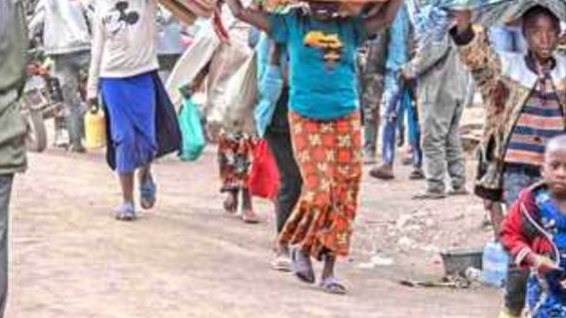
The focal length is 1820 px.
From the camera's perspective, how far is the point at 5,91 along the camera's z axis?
24.0 feet

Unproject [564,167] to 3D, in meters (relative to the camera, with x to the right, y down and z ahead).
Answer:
(1.06, 0.03, 6.86)

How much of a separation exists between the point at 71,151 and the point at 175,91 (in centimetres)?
379

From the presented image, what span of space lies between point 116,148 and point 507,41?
3.25 metres

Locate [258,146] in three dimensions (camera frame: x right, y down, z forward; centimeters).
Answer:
(-17, -9, 1225)

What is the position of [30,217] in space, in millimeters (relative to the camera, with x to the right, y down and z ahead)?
(-1610, 375, 11596)

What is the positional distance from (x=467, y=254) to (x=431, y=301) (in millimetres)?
828

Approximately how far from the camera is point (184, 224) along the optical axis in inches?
479

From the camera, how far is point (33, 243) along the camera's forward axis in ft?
34.5

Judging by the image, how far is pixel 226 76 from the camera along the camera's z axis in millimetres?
13377

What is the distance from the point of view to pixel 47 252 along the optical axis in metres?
10.2

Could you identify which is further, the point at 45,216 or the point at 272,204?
the point at 272,204

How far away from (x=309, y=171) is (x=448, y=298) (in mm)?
1135

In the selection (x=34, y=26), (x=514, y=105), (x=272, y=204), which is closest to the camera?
(x=514, y=105)

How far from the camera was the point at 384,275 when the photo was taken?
11.2 metres

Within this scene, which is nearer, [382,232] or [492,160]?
[492,160]

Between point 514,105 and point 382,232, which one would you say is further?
point 382,232

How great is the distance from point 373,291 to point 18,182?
13.5 feet

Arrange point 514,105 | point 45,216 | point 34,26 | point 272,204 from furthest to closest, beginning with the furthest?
1. point 34,26
2. point 272,204
3. point 45,216
4. point 514,105

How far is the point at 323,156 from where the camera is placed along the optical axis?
9907 millimetres

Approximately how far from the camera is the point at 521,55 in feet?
31.0

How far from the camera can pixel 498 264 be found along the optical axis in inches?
416

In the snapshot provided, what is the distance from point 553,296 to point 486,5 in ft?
9.20
